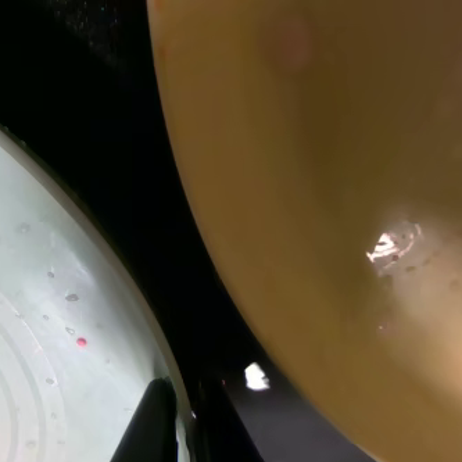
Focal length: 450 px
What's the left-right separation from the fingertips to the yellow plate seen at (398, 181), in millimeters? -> 39 mm right
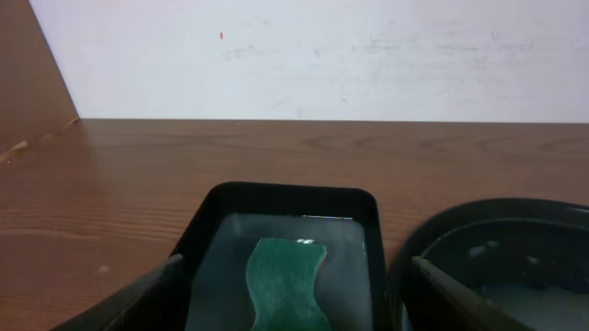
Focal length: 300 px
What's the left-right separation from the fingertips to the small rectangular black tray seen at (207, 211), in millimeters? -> 98 mm left
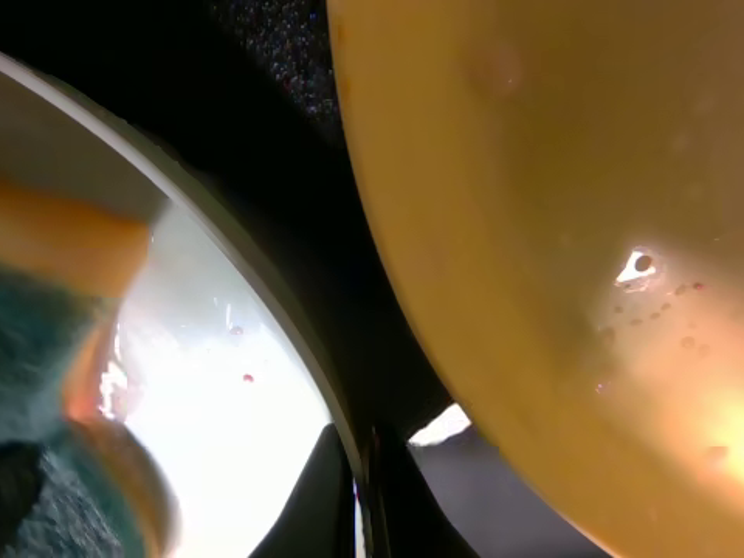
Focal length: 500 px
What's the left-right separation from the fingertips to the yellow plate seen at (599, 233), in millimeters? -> 37 mm right
